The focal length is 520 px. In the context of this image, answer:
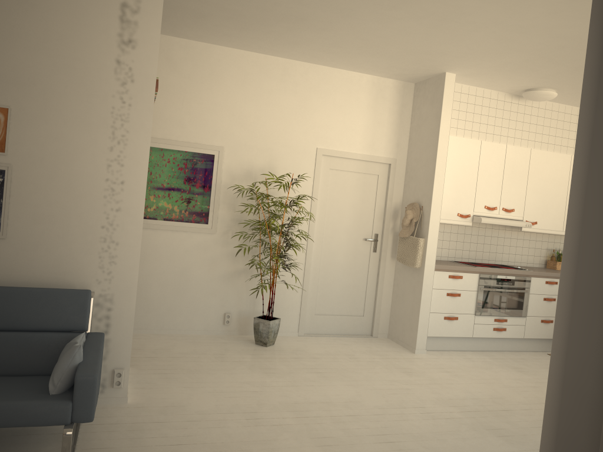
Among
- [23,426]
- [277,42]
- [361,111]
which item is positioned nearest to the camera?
[23,426]

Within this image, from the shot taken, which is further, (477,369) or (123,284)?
(477,369)

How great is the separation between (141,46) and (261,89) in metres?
2.13

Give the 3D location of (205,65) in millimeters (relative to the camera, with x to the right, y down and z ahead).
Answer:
(-943, -1544, 5148)

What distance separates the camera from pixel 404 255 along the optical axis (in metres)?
5.62

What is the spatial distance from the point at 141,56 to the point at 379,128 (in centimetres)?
310

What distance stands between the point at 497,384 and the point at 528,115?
3115 mm

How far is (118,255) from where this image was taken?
3.34 m

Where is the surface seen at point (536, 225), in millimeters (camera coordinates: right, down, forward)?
(2746, 35, 6110)

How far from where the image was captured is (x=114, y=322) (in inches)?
132

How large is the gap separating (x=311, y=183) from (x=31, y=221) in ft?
9.81

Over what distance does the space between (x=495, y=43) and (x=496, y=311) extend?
2.87m

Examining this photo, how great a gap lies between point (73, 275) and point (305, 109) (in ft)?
10.1

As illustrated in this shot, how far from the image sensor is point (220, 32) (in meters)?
4.75

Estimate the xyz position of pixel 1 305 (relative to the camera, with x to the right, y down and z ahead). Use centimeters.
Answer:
(-169, 47, 293)

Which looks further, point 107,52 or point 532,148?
point 532,148

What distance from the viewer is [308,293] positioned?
5665mm

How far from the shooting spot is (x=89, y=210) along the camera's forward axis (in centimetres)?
327

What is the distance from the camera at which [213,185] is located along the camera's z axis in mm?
5229

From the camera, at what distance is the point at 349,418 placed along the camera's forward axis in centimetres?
353

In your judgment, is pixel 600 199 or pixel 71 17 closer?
pixel 600 199

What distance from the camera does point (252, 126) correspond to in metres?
5.33

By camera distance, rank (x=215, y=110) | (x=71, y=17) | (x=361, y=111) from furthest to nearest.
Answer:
1. (x=361, y=111)
2. (x=215, y=110)
3. (x=71, y=17)
